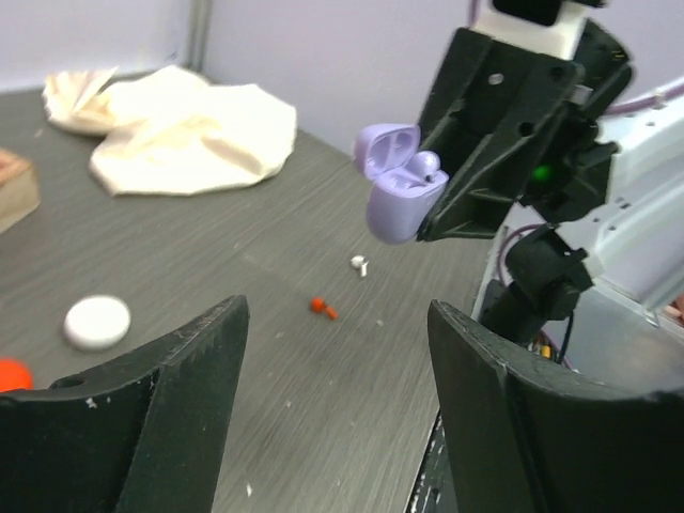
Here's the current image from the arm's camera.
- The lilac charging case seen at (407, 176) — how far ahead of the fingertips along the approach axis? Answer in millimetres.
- 58 mm from the fingertips.
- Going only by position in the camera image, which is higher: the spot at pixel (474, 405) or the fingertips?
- In the camera image, the fingertips appear higher than the spot at pixel (474, 405).
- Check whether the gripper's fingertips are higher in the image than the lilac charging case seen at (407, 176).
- No.
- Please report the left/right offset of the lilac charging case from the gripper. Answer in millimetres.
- About 30 mm right.
